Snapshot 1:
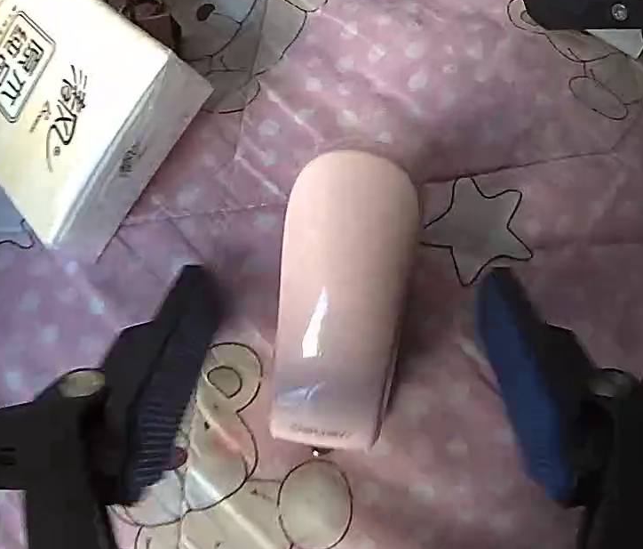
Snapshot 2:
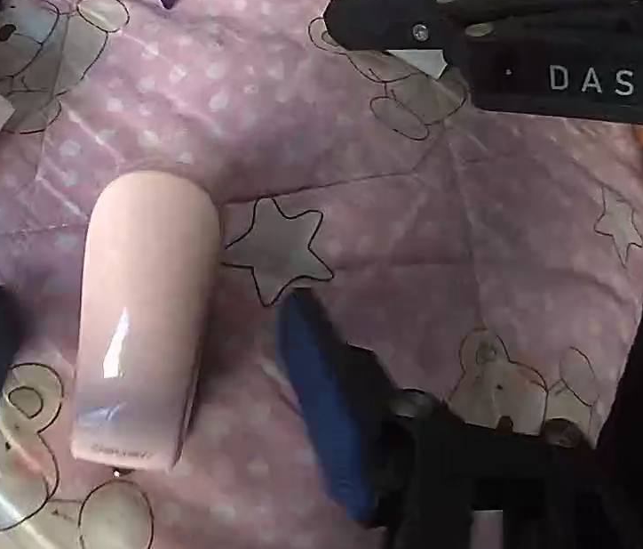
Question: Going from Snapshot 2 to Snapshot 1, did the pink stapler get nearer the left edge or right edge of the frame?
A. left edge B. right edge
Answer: B

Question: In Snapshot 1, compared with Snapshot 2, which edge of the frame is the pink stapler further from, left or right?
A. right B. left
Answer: B

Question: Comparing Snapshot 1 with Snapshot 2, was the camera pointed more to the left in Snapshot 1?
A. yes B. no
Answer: A

